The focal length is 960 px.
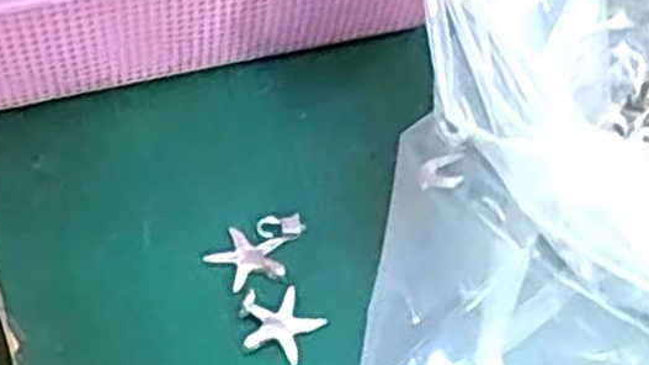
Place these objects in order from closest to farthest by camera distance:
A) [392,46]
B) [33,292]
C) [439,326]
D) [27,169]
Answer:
[439,326] < [33,292] < [27,169] < [392,46]

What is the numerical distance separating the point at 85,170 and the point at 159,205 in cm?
3.6

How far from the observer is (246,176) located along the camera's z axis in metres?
0.382

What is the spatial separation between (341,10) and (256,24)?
0.124ft

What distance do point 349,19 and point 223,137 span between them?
76mm

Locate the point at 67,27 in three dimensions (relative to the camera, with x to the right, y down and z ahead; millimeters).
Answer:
(-93, -56, 349)

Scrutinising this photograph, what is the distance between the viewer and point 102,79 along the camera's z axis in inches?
15.61

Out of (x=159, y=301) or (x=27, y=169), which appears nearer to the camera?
(x=159, y=301)

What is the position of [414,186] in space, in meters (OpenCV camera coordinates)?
(0.032, 0.002, 0.340)

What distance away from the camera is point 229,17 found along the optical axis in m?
0.387

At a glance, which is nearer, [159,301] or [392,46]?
[159,301]

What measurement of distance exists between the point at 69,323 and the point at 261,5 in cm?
14.5

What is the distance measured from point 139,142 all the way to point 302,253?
0.087m

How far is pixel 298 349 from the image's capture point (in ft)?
1.095

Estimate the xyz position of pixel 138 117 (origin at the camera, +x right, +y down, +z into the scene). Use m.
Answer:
(-0.078, -0.027, 0.404)

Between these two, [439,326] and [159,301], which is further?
[159,301]

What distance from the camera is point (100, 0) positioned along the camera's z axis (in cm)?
34.1

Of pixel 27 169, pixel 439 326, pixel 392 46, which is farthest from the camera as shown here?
pixel 392 46

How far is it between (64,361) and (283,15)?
0.164 metres

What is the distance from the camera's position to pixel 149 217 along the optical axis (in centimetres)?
36.6

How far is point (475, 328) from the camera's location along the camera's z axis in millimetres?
292

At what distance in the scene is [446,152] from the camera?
0.350 metres

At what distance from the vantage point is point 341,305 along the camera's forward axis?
0.344m
